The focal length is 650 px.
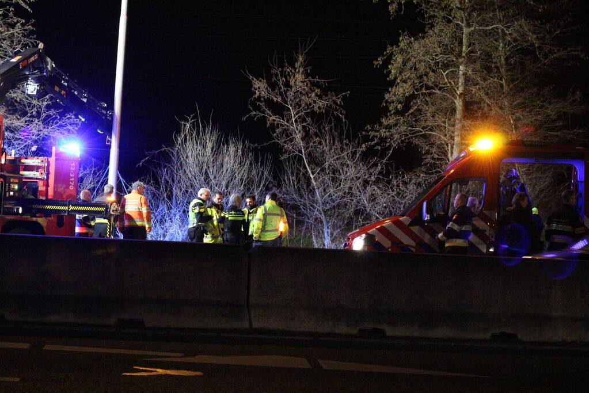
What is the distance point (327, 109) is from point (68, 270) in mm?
14554

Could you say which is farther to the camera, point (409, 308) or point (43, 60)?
point (43, 60)

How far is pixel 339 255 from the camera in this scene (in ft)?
26.2

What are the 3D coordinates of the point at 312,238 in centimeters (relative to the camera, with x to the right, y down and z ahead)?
(61, 144, 2225)

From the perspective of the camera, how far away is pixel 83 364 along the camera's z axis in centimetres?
586

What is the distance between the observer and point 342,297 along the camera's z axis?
26.1ft

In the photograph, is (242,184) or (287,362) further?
(242,184)

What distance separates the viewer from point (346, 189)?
71.9 ft

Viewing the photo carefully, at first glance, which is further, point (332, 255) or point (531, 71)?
point (531, 71)

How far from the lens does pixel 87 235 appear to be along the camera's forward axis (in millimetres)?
15508

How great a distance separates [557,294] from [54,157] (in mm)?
11362

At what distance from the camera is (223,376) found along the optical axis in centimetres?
563

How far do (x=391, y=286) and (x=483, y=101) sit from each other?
13369mm

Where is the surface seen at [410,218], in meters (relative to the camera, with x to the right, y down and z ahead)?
(1.89, 0.36, 10.56)

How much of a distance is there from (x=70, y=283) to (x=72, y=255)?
1.13ft

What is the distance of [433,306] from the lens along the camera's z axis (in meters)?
7.97

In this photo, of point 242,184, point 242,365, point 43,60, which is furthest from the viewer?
point 242,184

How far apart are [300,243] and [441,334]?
51.8 ft

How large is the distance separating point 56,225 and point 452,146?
12.4m

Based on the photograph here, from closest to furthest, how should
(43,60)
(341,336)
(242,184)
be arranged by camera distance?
(341,336)
(43,60)
(242,184)

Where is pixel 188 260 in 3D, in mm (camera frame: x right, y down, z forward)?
(-1297, 782, 7977)

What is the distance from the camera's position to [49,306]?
7918 millimetres

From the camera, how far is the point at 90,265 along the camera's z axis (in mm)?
7980
